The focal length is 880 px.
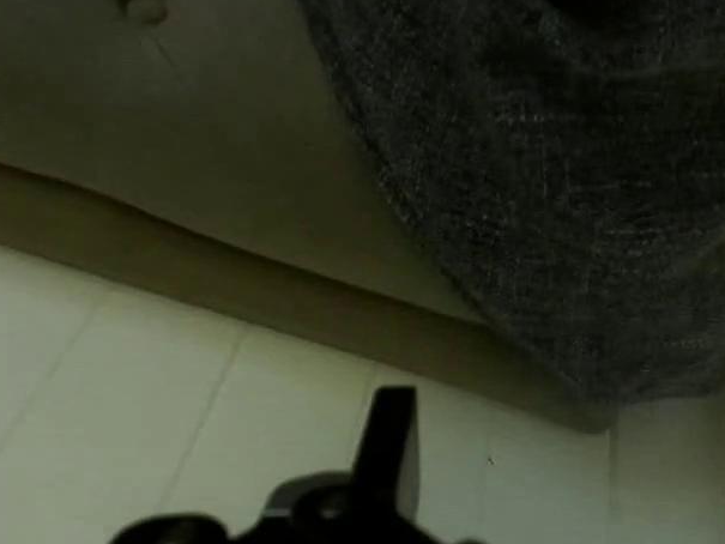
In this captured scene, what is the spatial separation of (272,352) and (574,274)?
217 millimetres

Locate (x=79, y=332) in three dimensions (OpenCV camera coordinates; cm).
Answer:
(-15.7, 3.5, 52.3)

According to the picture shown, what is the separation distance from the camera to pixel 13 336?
20.20 inches

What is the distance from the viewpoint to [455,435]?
527 mm

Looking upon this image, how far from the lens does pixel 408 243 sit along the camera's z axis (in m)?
0.445

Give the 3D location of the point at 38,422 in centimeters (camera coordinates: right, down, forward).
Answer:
(-16.3, 7.8, 47.6)

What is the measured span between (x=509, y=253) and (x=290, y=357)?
193 millimetres

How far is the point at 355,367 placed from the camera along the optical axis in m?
0.546

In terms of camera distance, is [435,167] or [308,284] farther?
[308,284]

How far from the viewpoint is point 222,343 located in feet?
1.766

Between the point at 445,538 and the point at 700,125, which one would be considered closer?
the point at 700,125

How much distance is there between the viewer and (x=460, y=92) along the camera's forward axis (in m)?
0.378

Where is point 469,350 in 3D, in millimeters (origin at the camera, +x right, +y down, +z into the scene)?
(64, 47, 522)

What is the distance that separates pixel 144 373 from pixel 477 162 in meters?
0.237

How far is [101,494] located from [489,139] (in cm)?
25.9

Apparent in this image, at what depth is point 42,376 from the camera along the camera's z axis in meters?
0.497

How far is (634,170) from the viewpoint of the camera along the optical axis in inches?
14.71

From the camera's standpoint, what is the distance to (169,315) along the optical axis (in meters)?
0.544

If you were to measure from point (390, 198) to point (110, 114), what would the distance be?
142 mm

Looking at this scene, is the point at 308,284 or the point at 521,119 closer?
the point at 521,119

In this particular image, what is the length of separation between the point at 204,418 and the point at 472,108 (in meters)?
0.238
